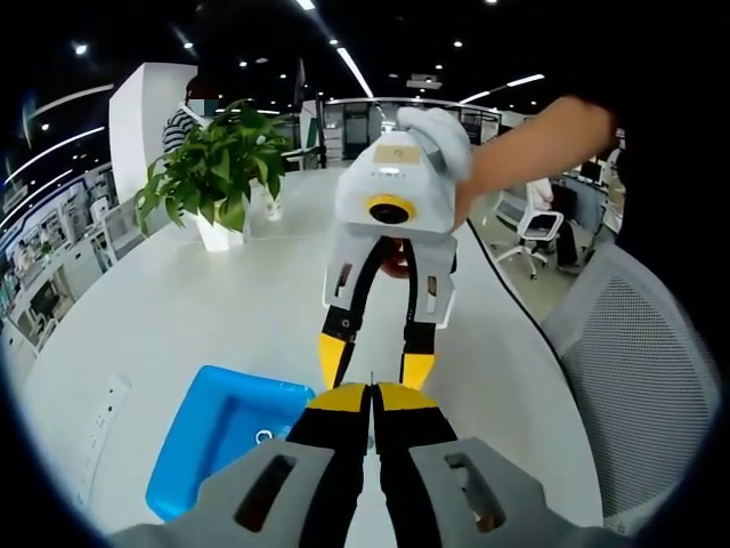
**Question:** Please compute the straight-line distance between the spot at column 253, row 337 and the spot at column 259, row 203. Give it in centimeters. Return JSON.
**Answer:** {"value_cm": 73.0}

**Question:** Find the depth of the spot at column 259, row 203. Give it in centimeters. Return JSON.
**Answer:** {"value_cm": 85.3}

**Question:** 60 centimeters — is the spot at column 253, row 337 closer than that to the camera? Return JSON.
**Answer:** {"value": true}

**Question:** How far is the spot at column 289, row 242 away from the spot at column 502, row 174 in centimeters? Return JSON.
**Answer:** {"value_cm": 45.9}

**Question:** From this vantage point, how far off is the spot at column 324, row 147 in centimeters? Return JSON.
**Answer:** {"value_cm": 177.2}

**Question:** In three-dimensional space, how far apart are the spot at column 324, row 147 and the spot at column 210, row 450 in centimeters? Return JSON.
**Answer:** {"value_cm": 204.2}

